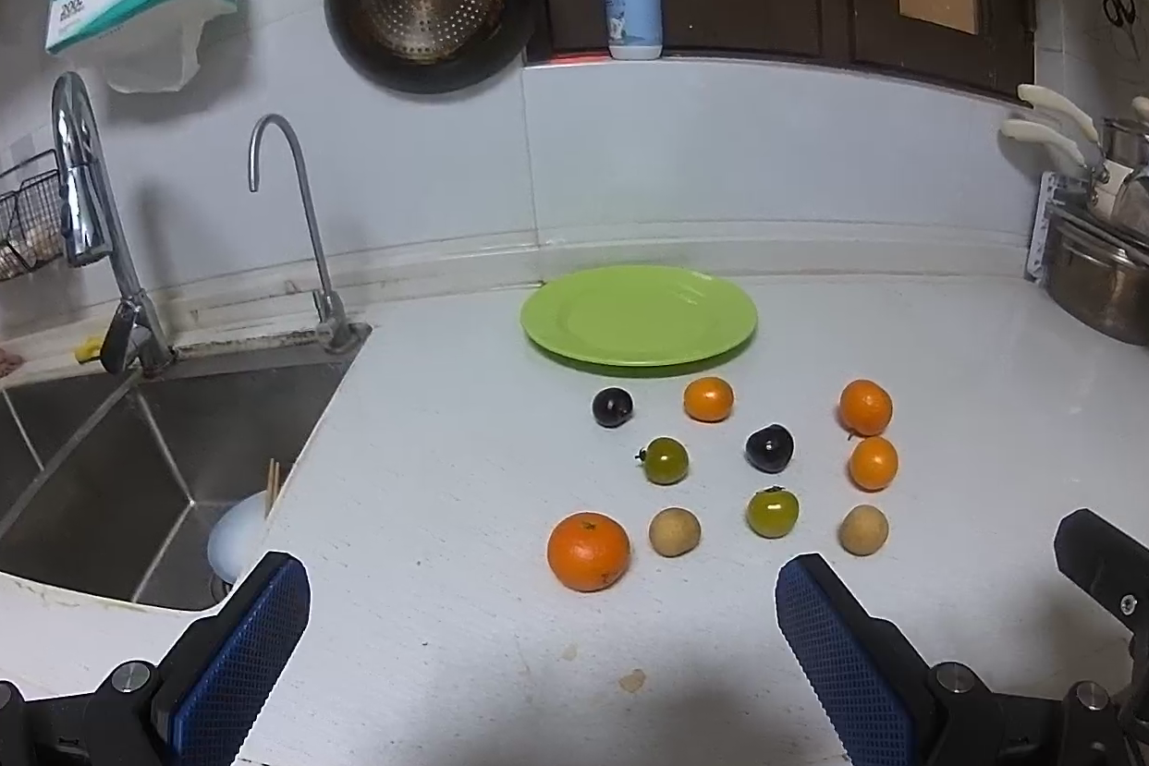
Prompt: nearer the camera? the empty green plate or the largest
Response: The largest is nearer.

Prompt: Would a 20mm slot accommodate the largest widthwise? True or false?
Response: false

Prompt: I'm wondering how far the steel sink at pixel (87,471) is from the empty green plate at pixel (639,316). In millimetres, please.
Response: Close to 640mm.

